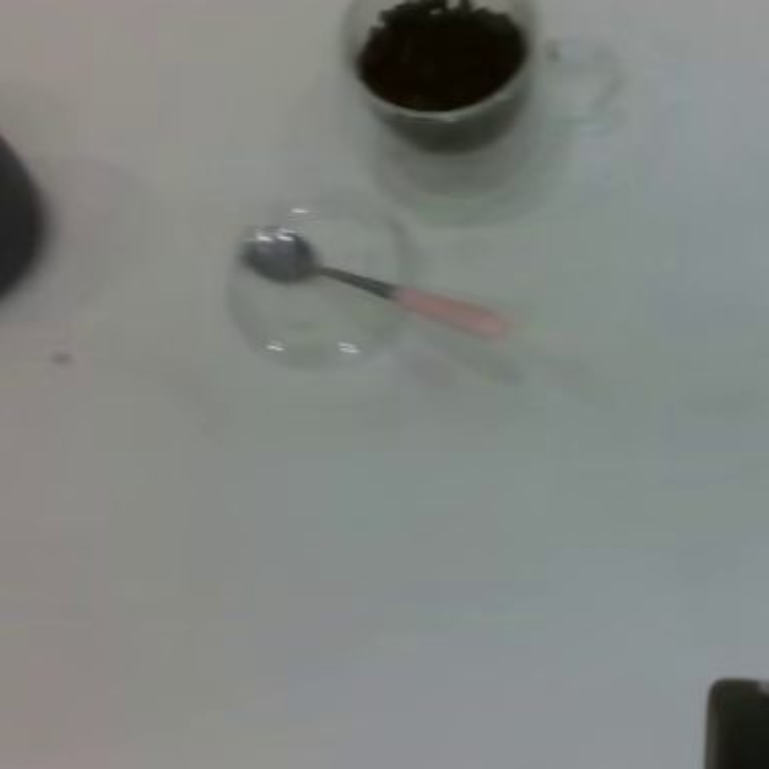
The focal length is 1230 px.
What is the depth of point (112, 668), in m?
0.507
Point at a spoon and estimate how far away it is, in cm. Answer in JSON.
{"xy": [278, 255], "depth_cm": 57.6}
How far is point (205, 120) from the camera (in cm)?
61.4
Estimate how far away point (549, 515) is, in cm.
52.1
